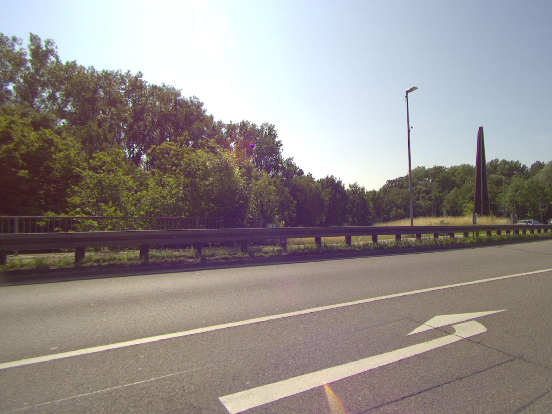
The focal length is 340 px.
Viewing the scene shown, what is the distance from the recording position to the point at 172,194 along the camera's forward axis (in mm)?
12290

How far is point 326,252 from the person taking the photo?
33.4 ft

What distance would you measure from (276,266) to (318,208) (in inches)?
2801

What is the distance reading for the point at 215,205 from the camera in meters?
12.7

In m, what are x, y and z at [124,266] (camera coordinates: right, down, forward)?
(-3.23, 1.22, 7.17)

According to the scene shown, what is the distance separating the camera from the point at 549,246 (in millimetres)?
15410

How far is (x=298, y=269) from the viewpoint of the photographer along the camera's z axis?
8156 millimetres

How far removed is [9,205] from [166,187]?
20.6ft

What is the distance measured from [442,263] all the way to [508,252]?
5.37 m

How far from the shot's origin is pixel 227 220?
12.6m

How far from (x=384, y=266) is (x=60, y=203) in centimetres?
1687

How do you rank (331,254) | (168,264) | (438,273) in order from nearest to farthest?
(168,264)
(438,273)
(331,254)

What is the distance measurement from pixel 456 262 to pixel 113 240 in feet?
30.4

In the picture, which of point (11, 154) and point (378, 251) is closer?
point (378, 251)

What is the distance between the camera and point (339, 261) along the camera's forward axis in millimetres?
9450

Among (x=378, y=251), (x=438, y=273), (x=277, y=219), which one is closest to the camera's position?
(x=438, y=273)

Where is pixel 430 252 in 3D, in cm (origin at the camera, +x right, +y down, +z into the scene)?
(545, 154, 1209)

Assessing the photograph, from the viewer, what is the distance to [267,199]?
46.3 ft

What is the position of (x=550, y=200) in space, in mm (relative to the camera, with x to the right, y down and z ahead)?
(60269, -1269, 75264)

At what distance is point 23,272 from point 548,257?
15192 mm

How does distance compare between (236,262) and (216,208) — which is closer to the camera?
(236,262)

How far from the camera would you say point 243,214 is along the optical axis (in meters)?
12.6
